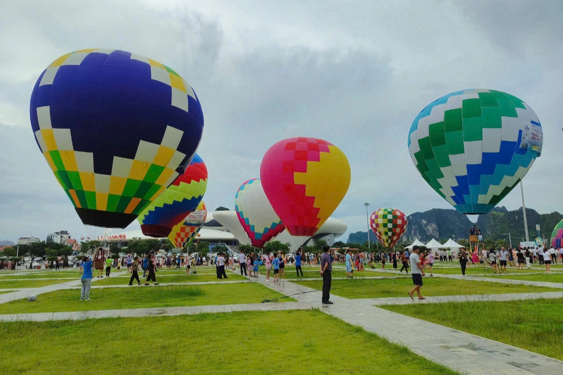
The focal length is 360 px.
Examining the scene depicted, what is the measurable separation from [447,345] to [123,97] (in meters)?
11.8

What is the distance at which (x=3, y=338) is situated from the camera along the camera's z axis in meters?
6.72

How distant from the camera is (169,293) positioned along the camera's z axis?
13445 millimetres

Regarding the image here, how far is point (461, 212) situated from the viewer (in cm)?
2466

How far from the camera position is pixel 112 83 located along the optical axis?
12.4 metres

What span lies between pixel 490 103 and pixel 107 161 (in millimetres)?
21158

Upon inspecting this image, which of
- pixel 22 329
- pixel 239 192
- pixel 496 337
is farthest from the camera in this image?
pixel 239 192

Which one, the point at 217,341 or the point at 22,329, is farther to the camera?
the point at 22,329

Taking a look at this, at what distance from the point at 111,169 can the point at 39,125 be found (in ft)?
9.66

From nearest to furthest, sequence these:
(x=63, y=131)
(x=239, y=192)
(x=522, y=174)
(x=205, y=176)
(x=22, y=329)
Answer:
(x=22, y=329)
(x=63, y=131)
(x=522, y=174)
(x=205, y=176)
(x=239, y=192)

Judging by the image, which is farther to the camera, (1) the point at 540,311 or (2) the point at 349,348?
(1) the point at 540,311

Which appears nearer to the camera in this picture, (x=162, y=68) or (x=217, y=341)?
(x=217, y=341)

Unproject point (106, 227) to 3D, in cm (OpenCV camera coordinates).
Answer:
(-646, 150, 1339)

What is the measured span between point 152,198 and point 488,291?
495 inches

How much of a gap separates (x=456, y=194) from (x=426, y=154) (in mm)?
3181

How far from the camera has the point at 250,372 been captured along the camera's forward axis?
4629 millimetres

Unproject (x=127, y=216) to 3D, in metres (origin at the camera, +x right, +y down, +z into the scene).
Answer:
(-5.70, 1.06, 13.40)

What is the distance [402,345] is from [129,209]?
10.9m

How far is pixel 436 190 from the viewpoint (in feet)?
82.4

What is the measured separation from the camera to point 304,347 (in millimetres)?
5695

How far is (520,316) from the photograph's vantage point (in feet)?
24.9

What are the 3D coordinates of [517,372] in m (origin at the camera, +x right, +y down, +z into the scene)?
(2.78, 2.18, 4.27)

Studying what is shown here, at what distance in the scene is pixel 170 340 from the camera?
6.35 metres
